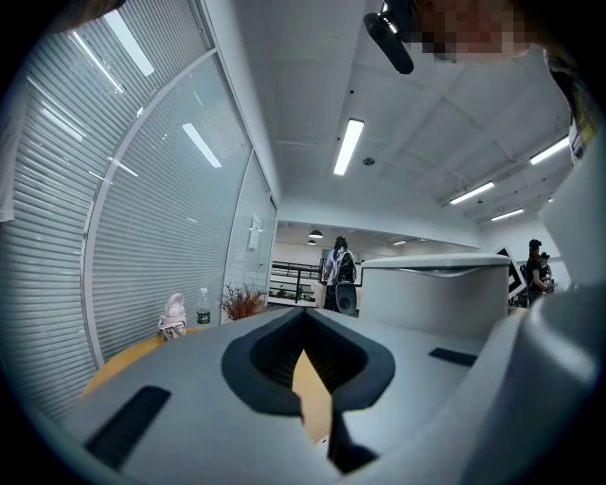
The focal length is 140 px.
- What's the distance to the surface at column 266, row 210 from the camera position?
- About 2.5 m.
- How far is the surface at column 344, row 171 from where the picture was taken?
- About 2.4 m.
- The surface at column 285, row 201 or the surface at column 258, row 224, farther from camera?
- The surface at column 285, row 201.
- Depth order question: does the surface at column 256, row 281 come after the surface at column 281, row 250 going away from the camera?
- No.
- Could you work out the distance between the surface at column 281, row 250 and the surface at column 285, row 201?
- About 2.0 m.
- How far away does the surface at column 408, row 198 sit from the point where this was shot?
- About 3.7 m.
